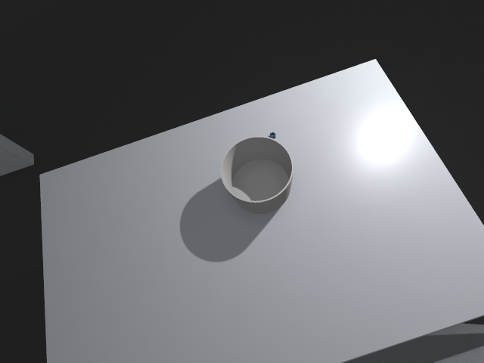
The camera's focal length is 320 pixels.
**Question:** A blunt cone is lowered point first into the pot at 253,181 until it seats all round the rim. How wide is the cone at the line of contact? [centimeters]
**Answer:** 16.6

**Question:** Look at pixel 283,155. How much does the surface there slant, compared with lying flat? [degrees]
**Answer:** 87

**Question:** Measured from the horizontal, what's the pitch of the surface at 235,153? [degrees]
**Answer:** 88

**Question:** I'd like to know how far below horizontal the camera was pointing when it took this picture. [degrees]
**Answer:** 66

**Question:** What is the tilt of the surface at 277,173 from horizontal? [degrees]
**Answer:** 0

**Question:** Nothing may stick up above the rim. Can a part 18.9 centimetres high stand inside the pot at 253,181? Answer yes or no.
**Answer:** no

